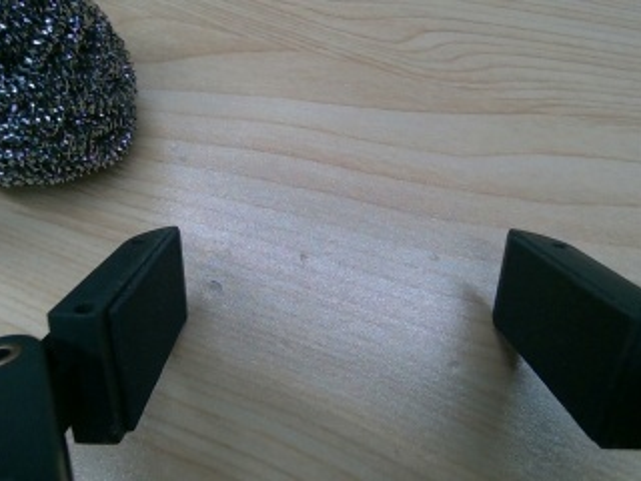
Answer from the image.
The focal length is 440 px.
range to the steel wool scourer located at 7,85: 0.09 m
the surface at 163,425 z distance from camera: 0.09 m
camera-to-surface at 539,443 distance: 0.10 m
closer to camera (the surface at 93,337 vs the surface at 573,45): The surface at 93,337
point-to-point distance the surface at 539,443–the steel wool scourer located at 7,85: 0.14 m
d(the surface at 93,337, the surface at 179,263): 0.03 m
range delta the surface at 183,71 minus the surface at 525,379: 0.04 m
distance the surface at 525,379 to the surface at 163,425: 0.08 m
